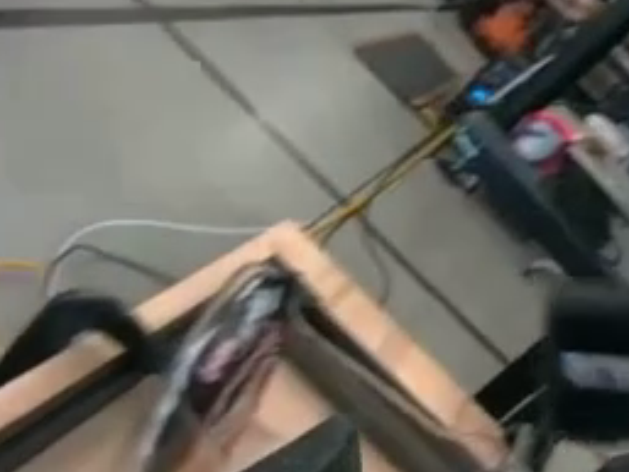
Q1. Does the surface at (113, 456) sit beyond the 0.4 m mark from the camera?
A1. Yes

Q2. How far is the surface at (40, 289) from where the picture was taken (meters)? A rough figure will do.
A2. It's 1.8 m away.

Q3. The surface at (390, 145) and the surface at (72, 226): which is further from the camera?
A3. the surface at (390, 145)

